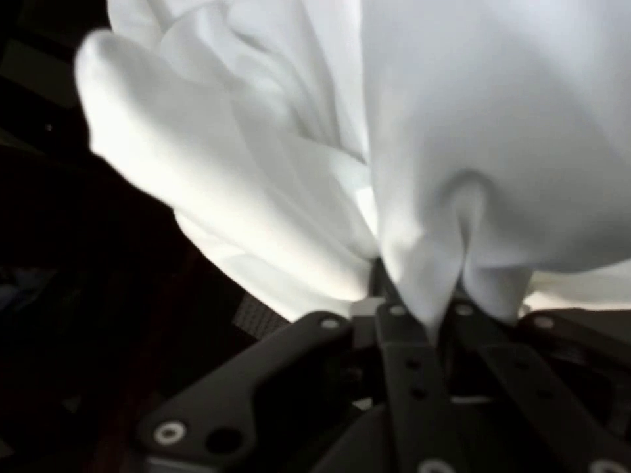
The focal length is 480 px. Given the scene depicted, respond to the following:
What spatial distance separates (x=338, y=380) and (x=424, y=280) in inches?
1.34

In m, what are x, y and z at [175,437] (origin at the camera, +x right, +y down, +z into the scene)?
(-0.024, 0.035, 0.084)

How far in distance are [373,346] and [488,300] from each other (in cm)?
3.5

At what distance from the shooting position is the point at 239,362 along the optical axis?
0.105 meters

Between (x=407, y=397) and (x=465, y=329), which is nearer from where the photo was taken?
(x=407, y=397)

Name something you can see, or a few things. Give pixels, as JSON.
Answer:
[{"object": "cloth", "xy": [513, 131]}]

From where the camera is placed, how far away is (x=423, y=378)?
0.307ft

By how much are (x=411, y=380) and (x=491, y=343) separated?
25 mm

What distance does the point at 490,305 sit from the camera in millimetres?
131

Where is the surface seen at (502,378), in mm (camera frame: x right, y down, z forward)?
(36, 28, 93)

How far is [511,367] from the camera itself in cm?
9.7

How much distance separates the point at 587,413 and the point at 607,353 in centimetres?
3.3

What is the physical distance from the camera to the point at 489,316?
128 mm

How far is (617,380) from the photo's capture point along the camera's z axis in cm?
10.4

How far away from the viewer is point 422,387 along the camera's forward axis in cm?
9.1

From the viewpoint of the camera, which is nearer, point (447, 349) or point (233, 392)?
point (233, 392)

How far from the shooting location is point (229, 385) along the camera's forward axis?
0.097 metres
